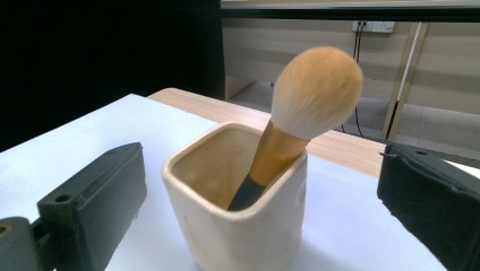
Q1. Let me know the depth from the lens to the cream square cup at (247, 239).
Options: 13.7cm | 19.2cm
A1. 13.7cm

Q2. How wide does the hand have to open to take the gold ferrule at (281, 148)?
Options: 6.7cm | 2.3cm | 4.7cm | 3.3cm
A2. 2.3cm

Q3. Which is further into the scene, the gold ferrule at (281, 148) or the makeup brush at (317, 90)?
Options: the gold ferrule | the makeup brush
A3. the gold ferrule

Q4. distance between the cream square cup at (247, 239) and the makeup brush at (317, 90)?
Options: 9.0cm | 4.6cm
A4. 9.0cm

